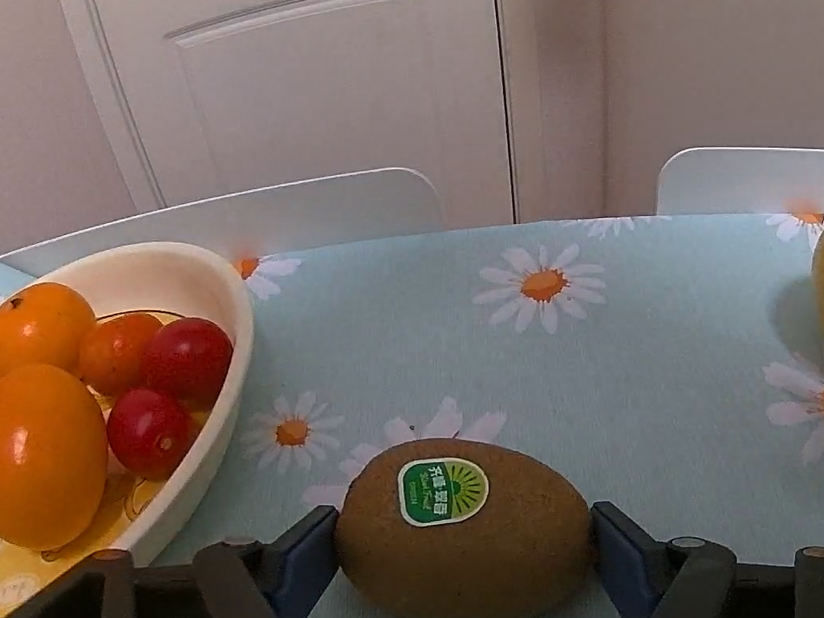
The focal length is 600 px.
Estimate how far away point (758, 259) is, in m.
0.243
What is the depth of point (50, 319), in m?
0.203
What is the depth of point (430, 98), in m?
1.045
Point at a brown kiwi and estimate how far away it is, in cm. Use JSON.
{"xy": [510, 562], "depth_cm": 12.5}
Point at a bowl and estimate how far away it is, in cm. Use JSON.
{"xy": [172, 279], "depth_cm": 24.2}
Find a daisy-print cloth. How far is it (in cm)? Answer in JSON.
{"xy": [657, 359], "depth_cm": 21.0}
